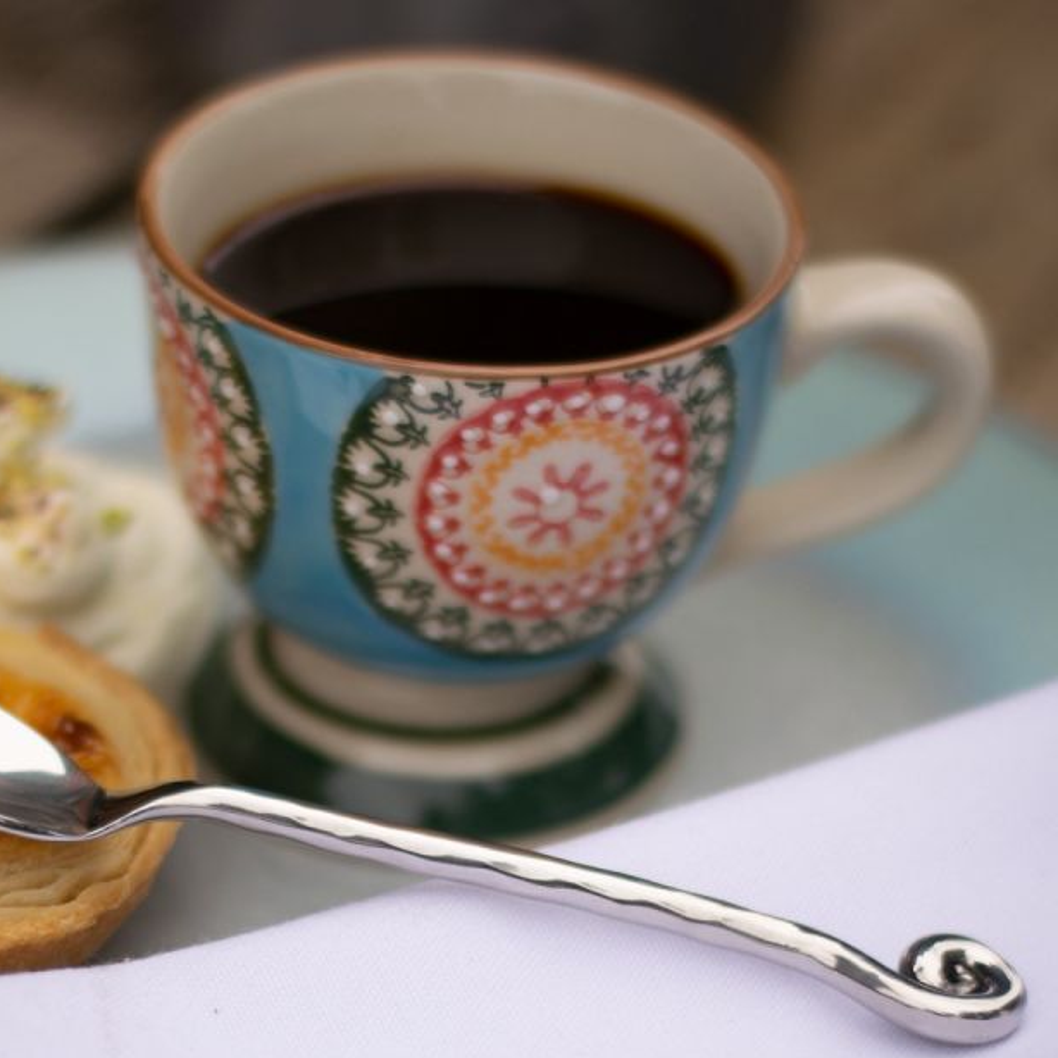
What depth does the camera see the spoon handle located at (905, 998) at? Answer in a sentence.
The camera sees the spoon handle located at (905, 998) at a depth of 12.4in.
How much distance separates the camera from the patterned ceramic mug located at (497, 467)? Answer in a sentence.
The distance from the camera to the patterned ceramic mug located at (497, 467) is 13.9in.
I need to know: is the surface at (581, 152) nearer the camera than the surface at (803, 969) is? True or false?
False.
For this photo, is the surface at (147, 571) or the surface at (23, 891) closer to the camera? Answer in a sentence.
From the camera's viewpoint, the closer of the surface at (147, 571) and the surface at (23, 891) is the surface at (23, 891).
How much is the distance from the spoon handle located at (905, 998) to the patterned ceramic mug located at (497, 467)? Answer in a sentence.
The Euclidean distance from the spoon handle located at (905, 998) to the patterned ceramic mug located at (497, 467) measures 3.3in.
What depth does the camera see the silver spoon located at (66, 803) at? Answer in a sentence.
Seen from the camera, the silver spoon located at (66, 803) lies at a depth of 13.2in.
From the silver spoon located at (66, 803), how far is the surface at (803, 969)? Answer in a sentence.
A string stretched from the silver spoon located at (66, 803) to the surface at (803, 969) would measure 3.4in.
